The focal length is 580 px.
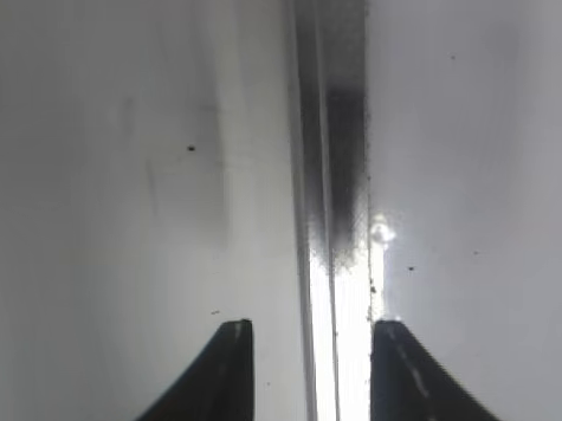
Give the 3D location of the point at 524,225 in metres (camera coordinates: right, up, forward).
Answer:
(0.066, -0.004, 0.157)

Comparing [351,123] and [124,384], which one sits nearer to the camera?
[351,123]

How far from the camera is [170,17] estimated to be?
5.70 inches

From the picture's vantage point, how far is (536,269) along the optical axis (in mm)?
161

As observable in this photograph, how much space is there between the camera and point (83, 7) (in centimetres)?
14.4

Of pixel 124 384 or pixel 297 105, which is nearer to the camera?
pixel 297 105

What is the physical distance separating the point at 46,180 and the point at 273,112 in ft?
0.21

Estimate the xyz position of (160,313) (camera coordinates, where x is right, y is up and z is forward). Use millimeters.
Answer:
(-35, -30, 168)

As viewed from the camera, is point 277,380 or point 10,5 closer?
point 10,5

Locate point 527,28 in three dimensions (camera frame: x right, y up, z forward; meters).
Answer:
(0.060, 0.045, 0.143)

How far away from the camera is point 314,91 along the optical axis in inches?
5.83

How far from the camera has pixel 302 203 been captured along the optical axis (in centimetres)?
15.8

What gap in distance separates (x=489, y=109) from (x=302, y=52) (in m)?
0.05

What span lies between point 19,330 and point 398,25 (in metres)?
0.13

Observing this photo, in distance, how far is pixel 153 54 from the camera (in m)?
0.15

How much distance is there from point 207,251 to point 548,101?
0.10 metres

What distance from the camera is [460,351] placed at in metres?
0.17

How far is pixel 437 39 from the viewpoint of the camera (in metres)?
0.14

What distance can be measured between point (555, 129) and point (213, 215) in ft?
0.30

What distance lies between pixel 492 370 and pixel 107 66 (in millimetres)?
136

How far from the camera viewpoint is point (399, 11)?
5.57 inches
